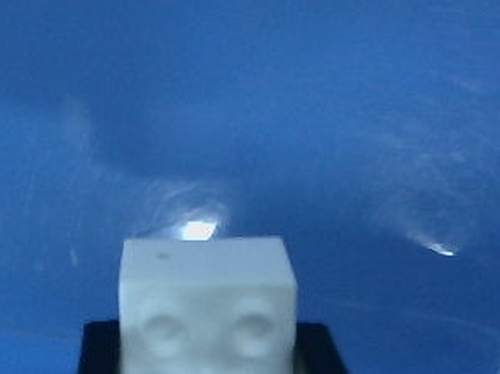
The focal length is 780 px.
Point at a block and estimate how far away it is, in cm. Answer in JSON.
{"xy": [209, 307], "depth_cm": 14.0}
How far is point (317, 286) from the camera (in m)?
0.231
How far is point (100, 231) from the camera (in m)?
0.230
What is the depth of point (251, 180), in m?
0.226
